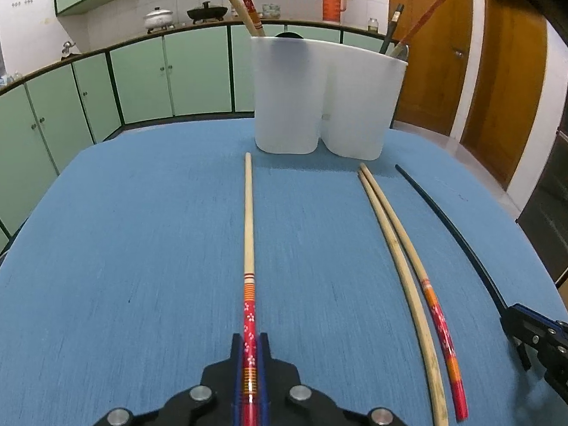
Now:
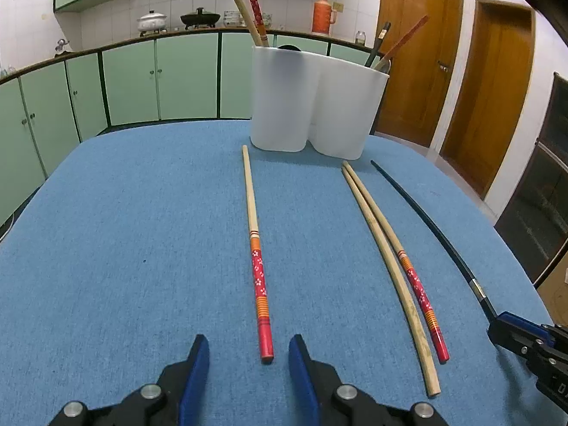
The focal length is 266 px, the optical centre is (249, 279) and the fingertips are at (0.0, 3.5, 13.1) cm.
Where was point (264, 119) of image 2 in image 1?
[268, 118]
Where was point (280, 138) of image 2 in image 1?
[287, 139]
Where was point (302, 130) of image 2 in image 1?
[311, 127]
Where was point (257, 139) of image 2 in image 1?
[262, 141]
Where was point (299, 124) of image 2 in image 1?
[308, 121]
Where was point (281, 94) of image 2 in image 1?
[284, 88]
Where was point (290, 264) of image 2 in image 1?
[291, 292]
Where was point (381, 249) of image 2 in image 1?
[397, 263]
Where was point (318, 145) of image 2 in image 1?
[331, 144]
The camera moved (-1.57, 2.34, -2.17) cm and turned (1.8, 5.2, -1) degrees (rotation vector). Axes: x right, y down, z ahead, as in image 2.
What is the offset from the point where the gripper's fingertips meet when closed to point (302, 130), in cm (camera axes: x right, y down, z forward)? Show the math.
In image 1: (311, 127)
Lens distortion: too large to triangulate
Depth by eye ≈ 26.2 cm
Right of the camera ≈ 5.9 cm
Down from the camera ≈ -16.9 cm
Offset = (right, down, depth) - fingertips = (5.9, -16.9, 26.2) - (0.0, 3.5, 13.1) = (5.9, -20.4, 13.1) cm
Between the fingers? no
